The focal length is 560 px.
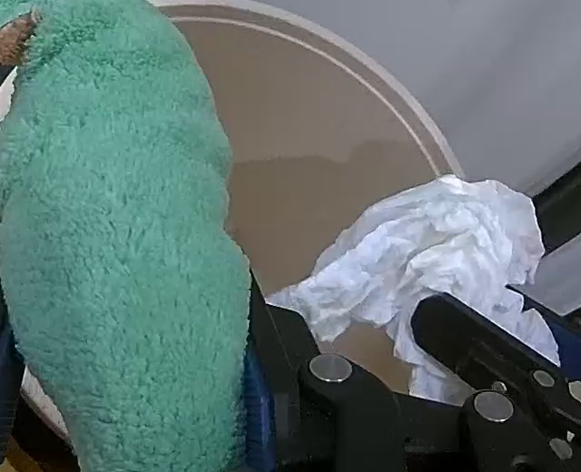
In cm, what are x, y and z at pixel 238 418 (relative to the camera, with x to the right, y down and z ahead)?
(-0.6, 2.8, 8.2)

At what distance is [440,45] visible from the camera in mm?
403

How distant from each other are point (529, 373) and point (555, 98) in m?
0.294

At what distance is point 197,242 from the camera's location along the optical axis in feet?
0.274

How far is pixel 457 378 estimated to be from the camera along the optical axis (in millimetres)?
161

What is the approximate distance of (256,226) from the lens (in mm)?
452

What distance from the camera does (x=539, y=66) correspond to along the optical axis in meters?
0.363

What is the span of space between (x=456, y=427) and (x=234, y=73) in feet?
0.947

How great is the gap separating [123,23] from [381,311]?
11.0cm

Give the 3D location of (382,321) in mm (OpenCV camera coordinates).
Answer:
(28, 26, 164)

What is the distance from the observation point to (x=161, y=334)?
3.00 inches

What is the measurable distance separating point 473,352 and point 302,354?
0.267ft

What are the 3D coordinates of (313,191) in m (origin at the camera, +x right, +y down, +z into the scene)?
(0.016, -0.031, 0.396)

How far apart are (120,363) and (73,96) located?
4.4 centimetres

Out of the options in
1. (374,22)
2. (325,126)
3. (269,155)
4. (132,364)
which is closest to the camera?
(132,364)

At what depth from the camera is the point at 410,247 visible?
0.164 meters

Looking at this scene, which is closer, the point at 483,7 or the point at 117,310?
the point at 117,310

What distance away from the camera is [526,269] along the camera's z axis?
182mm

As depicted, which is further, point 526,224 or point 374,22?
point 374,22

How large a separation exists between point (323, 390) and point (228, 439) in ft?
0.051

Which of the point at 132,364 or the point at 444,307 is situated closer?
the point at 132,364

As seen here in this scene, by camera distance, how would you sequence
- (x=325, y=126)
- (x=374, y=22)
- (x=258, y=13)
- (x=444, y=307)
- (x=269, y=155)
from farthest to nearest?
(x=374, y=22), (x=269, y=155), (x=325, y=126), (x=258, y=13), (x=444, y=307)

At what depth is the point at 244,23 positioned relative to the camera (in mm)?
305
